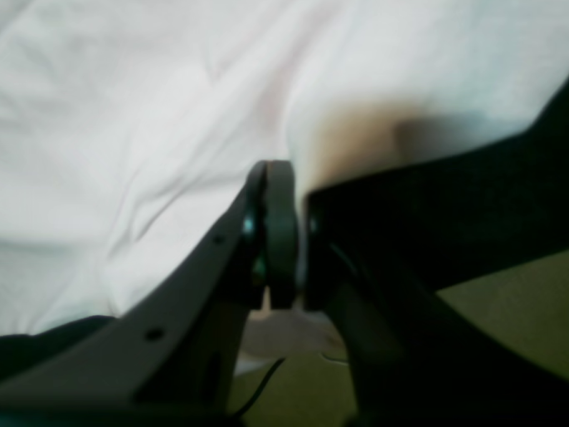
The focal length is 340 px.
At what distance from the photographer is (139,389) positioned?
4.7cm

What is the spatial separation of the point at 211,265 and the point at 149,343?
0.023 m

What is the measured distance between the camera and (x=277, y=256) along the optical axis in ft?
0.292

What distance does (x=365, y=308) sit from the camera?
7.1cm

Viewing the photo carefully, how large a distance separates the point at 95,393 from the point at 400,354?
4.6 cm

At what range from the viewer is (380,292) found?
0.068 meters

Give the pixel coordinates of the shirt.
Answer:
(82, 145)

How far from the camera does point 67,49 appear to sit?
140 mm

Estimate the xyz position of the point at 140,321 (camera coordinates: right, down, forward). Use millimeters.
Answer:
(-26, 19, 62)

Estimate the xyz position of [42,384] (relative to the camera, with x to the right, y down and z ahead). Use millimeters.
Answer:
(-34, 24, 48)

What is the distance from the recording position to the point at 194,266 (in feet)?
0.252

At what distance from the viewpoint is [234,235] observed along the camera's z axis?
3.39 inches

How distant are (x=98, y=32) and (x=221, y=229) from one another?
107 millimetres

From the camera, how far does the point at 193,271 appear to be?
0.075 m

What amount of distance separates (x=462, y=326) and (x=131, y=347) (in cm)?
5.8
